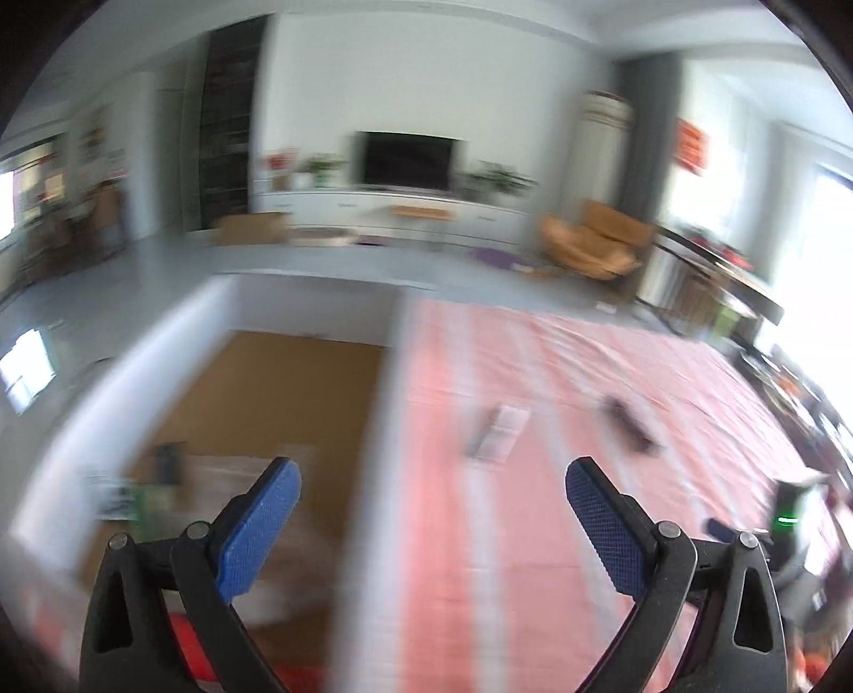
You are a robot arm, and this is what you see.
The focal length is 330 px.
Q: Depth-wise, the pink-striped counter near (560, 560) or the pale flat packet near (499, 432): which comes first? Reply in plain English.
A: That would be the pink-striped counter.
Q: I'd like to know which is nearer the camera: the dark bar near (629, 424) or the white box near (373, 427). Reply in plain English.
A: the white box
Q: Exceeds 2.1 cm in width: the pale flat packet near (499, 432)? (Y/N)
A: Y.
